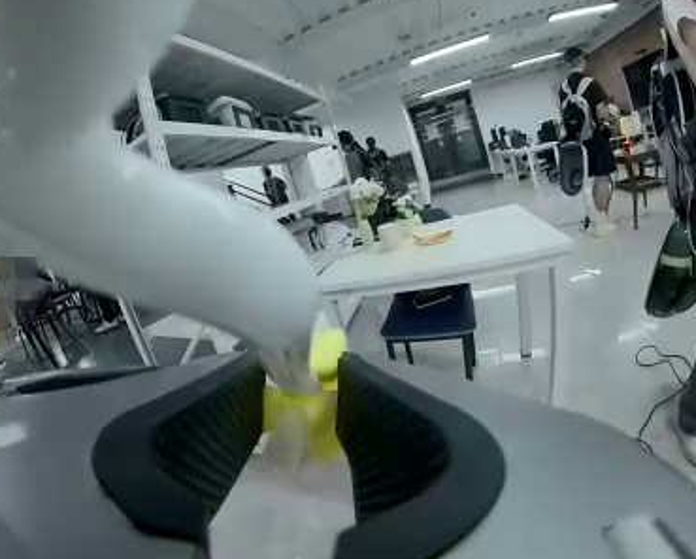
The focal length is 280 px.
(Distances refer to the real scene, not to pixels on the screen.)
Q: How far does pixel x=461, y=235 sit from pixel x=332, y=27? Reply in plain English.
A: About 2.9 metres.
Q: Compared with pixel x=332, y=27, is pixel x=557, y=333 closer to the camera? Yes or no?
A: Yes
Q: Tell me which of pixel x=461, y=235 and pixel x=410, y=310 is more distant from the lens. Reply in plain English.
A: Pixel x=410, y=310 is more distant.
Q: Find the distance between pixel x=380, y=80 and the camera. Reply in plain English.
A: Somewhere near 4.0 metres.
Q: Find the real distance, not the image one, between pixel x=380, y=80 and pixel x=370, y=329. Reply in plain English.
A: Straight line: 4.1 metres.
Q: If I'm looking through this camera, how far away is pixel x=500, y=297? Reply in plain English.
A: Around 2.0 metres.
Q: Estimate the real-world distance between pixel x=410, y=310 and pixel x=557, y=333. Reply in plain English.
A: About 0.6 metres apart.
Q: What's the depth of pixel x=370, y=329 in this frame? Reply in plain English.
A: The depth is 2.1 metres.
